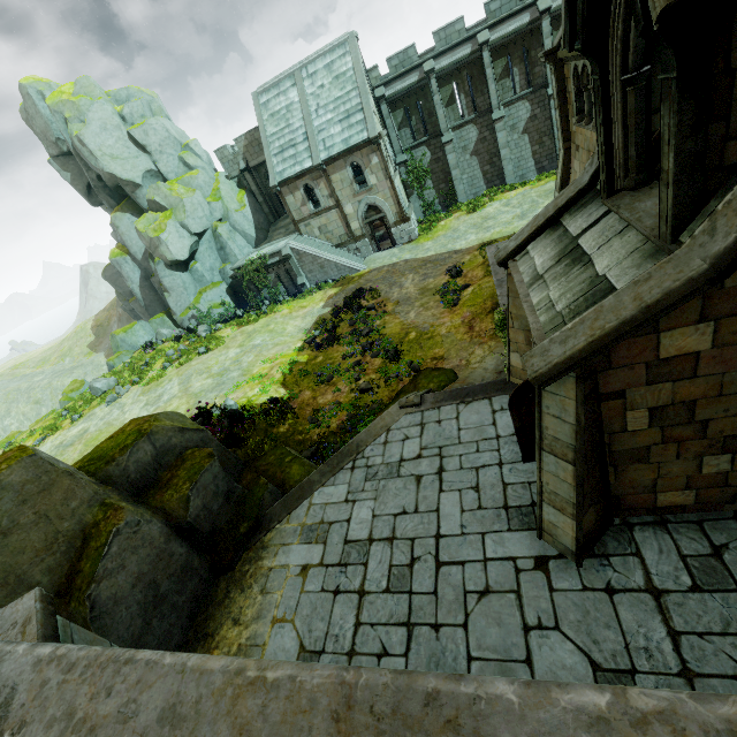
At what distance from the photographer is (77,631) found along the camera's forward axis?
166 inches

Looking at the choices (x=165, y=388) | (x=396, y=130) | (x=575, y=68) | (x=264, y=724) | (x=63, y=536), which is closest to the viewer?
(x=264, y=724)

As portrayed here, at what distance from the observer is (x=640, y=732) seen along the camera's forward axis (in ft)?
5.19

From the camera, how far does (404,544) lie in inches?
322

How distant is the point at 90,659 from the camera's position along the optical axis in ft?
9.85

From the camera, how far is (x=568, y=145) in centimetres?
1423

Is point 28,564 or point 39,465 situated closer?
point 28,564

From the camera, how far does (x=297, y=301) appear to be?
27984 millimetres

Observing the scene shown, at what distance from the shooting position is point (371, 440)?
36.7 feet

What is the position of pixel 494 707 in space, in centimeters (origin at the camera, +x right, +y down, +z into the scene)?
(62, 168, 183)

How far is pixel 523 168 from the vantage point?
1111 inches

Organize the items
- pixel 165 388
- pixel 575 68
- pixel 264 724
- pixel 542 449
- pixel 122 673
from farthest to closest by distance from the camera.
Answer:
pixel 165 388, pixel 575 68, pixel 542 449, pixel 122 673, pixel 264 724

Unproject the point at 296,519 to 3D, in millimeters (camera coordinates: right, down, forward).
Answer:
(-1947, 4097, 9969)

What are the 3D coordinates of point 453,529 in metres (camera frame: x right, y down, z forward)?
(1.83, 3.48, 7.98)

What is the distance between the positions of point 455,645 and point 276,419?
1061cm

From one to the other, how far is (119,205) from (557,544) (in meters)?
39.3

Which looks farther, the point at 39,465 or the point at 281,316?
the point at 281,316

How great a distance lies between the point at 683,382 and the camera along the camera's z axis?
4941mm

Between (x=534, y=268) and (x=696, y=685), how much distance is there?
21.9 ft

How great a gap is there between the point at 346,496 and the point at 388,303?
536 inches

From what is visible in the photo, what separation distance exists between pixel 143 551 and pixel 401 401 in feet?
25.4

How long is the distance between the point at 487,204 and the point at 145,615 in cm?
2933

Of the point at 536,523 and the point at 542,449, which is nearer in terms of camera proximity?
the point at 542,449
